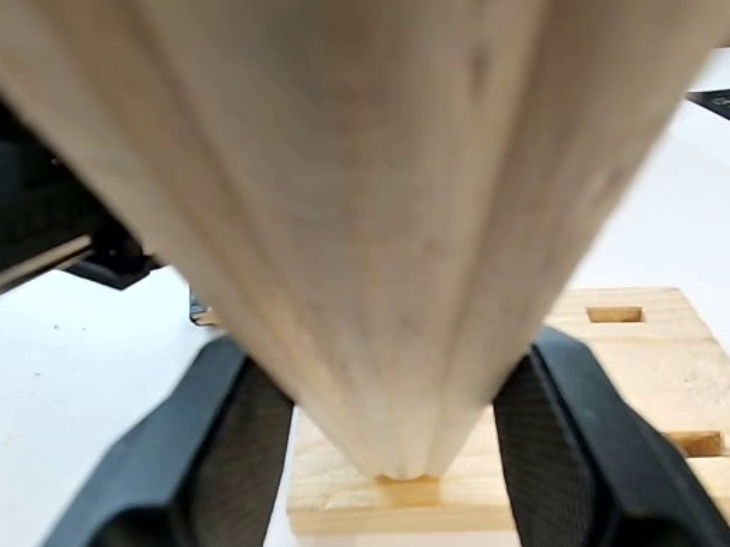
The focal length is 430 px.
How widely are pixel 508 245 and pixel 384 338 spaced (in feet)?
0.069

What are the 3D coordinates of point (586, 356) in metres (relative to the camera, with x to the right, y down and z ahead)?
(0.036, 0.014, 0.068)

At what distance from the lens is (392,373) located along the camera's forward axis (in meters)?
0.067

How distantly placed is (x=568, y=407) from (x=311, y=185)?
0.047m

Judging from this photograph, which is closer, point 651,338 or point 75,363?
point 651,338

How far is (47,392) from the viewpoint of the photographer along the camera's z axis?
0.765ft

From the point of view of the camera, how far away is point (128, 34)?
40 mm

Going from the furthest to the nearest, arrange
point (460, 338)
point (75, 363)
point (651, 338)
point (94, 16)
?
point (75, 363), point (651, 338), point (460, 338), point (94, 16)

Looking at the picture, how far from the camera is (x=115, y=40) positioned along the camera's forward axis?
0.133 ft

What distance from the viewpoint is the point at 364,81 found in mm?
40

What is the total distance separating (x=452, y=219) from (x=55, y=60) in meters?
0.041

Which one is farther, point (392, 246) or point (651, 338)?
point (651, 338)

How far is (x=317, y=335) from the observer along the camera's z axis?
0.061m

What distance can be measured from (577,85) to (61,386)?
11.01 inches

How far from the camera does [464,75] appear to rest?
4.0 cm

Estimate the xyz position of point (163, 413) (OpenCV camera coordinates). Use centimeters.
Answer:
(-2.9, 2.0, 6.2)

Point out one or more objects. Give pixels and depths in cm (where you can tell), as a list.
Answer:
- board (657,407)
- leg (374,167): 4.5 cm

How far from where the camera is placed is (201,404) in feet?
0.205
